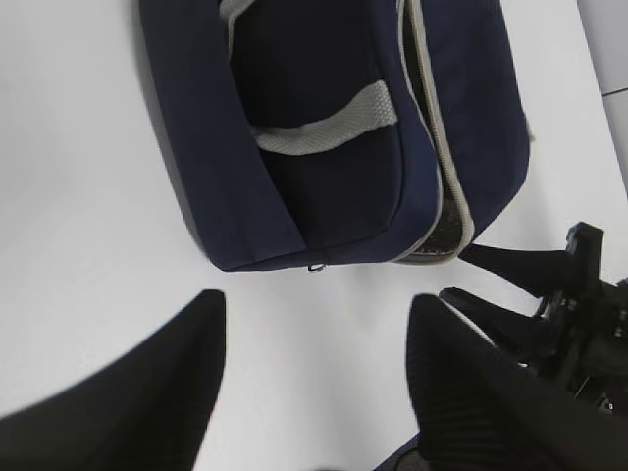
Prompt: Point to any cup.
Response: Not visible.

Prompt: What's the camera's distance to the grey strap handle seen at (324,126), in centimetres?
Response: 25.6 centimetres.

